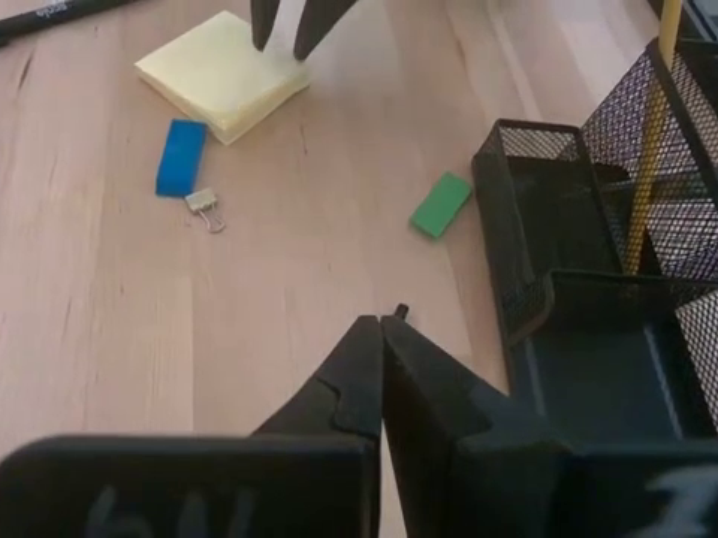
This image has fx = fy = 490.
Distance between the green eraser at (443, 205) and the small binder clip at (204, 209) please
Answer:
around 136 mm
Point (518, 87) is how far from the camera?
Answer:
around 353 mm
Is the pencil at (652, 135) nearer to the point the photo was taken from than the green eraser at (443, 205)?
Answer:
yes
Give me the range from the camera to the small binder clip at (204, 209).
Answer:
around 262 mm
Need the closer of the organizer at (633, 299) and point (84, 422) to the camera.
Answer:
point (84, 422)
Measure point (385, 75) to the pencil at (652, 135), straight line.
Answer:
around 170 mm
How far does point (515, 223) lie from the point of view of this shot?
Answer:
around 255 mm
